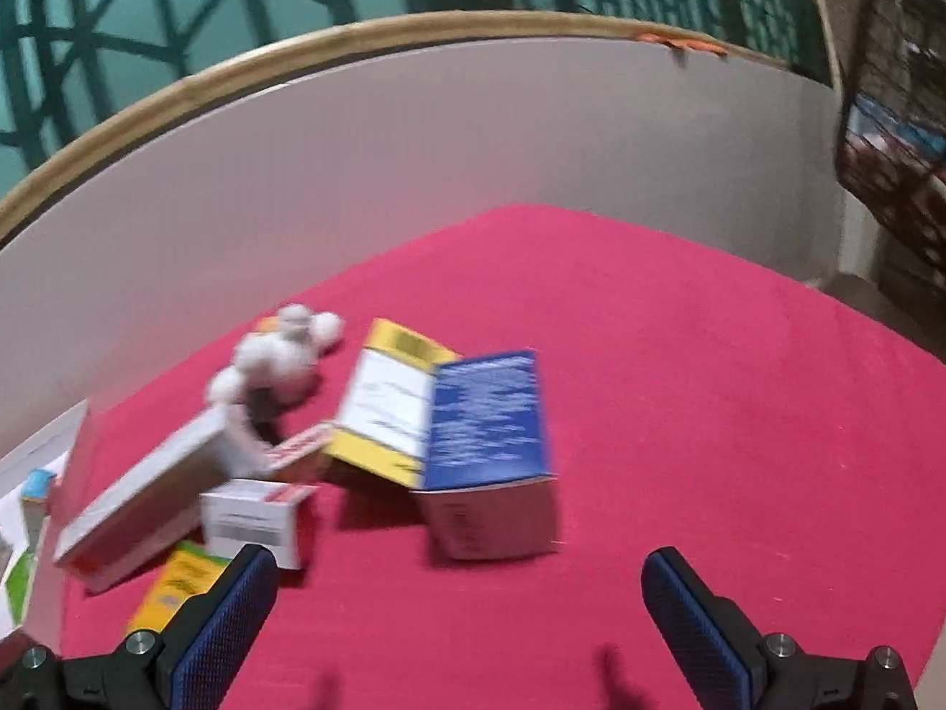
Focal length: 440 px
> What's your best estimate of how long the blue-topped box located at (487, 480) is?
9.3 cm
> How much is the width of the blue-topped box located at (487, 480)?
4.8 cm
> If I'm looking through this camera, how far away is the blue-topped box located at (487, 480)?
15.8 cm
